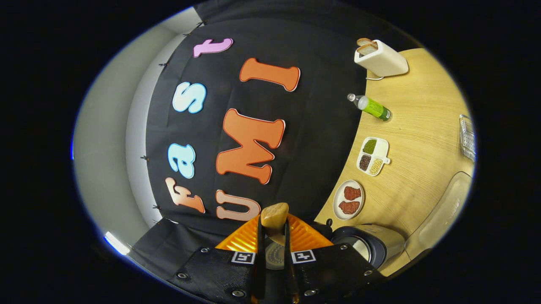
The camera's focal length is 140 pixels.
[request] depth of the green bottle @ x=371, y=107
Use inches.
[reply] 14.1 in.
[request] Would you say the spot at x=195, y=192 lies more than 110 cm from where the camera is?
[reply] No.
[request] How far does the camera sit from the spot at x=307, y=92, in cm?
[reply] 58.6 cm.
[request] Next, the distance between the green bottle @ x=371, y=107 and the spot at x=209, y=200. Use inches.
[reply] 40.0 in.
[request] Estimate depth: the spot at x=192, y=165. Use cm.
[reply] 70.6 cm.
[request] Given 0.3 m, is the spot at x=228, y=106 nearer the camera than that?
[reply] No.
